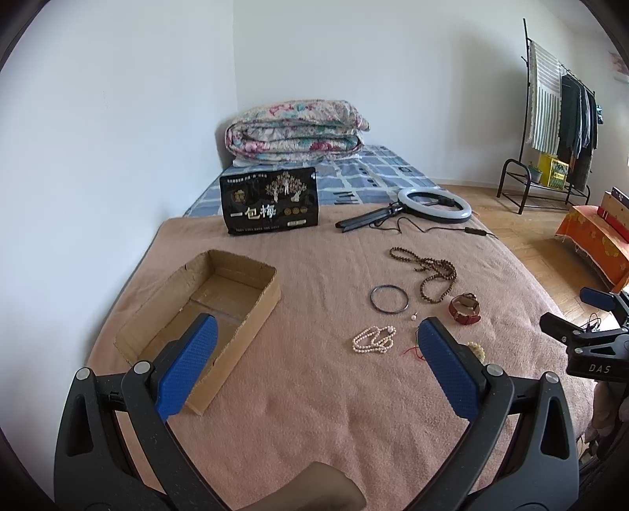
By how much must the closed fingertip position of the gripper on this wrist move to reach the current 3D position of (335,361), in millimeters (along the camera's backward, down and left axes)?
(-180, 123, -29)

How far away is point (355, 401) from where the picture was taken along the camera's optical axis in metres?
0.259

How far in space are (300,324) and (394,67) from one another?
5.820 feet

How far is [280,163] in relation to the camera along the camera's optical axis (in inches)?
46.62

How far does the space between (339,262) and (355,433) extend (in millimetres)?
333

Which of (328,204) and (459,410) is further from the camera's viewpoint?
(328,204)

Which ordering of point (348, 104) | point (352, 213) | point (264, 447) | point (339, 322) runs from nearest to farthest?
point (264, 447), point (339, 322), point (352, 213), point (348, 104)

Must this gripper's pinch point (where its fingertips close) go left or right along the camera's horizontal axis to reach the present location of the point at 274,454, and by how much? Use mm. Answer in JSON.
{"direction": "left", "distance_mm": 47}

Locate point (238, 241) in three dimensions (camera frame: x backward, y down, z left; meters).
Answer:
(-0.574, -0.018, 0.190)

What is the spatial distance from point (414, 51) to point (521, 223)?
146.3 cm

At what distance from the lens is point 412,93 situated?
1.401 m

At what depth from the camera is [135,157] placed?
0.479 m

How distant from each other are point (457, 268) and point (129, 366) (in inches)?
25.90

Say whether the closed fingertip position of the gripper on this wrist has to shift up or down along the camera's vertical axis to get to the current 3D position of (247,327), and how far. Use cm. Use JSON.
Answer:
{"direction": "down", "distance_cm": 7.4}

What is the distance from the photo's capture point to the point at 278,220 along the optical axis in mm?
590

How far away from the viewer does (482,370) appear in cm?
6.4

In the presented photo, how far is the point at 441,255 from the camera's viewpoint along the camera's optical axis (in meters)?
0.501

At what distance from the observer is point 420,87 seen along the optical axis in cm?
137.3

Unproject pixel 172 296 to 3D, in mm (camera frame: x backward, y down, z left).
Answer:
(-367, 84, 251)

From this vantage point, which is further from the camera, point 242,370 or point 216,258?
point 216,258

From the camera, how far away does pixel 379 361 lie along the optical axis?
0.306 metres

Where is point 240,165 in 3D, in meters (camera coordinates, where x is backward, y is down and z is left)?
(-1.179, -0.436, 0.394)

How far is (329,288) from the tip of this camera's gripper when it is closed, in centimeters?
30.7

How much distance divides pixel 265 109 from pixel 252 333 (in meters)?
1.104

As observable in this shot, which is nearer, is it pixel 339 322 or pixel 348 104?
pixel 339 322

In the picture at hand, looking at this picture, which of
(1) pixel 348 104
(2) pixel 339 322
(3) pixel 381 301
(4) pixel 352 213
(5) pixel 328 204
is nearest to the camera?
(2) pixel 339 322

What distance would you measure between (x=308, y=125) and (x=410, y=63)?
102.4cm
